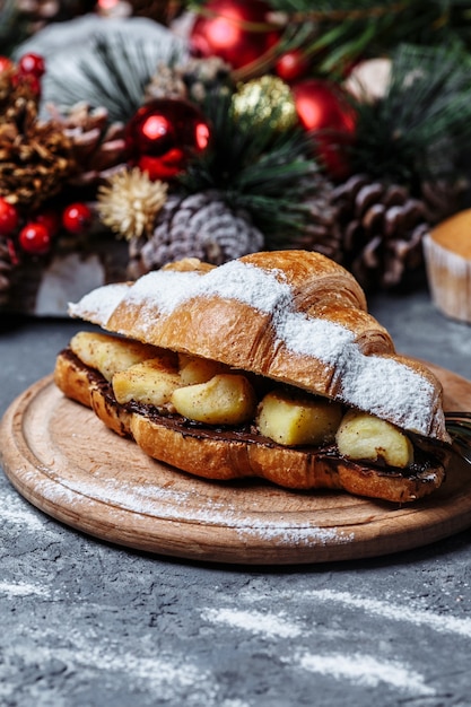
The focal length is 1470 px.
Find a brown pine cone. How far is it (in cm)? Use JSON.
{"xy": [195, 234], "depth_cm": 72.8}
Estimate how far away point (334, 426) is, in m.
0.562
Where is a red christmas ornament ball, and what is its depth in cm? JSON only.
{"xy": [326, 121], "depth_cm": 81.8}
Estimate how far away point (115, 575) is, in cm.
53.7
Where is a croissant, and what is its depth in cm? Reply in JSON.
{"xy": [261, 376], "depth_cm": 58.6}
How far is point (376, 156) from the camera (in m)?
0.826
